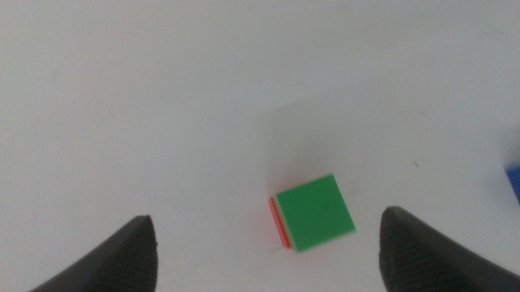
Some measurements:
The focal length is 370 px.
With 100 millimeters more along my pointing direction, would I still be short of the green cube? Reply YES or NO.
YES
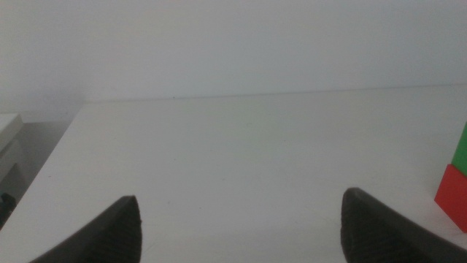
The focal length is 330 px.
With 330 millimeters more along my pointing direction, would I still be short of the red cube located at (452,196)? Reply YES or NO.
NO
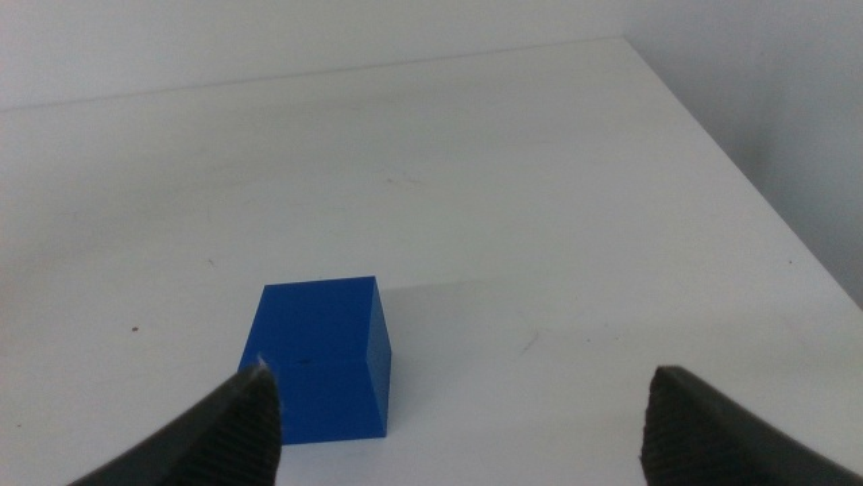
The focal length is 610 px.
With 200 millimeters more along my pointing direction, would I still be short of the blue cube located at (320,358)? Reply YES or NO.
NO
